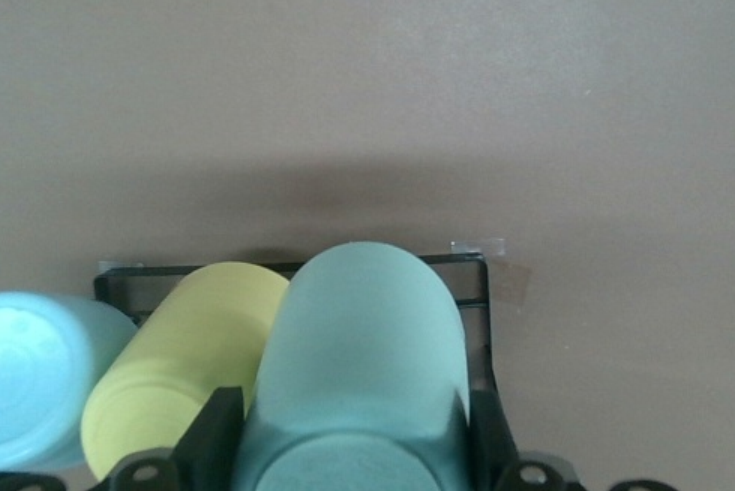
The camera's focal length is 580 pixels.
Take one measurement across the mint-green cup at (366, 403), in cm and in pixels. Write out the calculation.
Real size ≈ 5.4 cm
Endpoints: (254, 403), (470, 403)
Apparent size = 470 - 254 = 216 px
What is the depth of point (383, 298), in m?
0.166
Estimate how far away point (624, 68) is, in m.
0.313
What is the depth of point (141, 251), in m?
0.340
